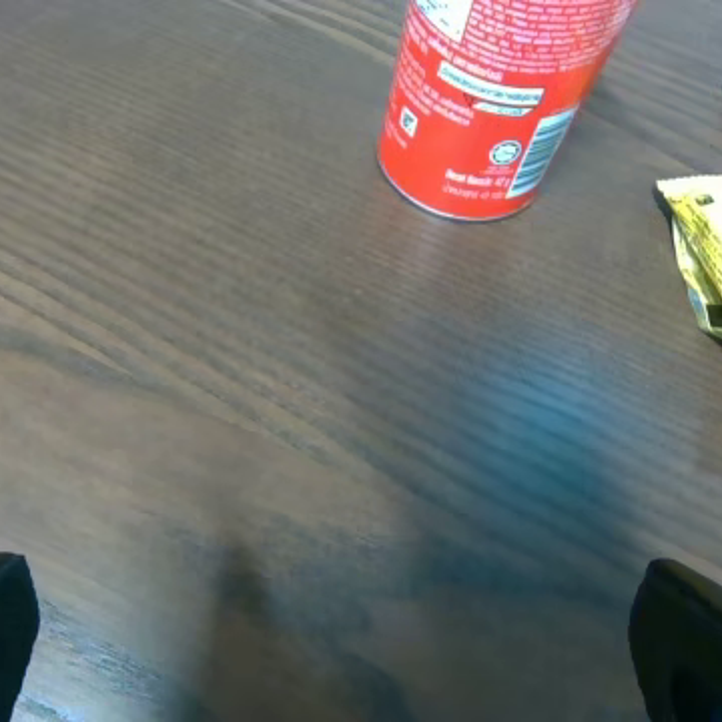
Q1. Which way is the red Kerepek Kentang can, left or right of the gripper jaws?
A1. right

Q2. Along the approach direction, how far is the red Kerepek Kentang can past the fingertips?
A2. 5.4 inches

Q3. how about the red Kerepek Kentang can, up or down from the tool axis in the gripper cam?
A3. up

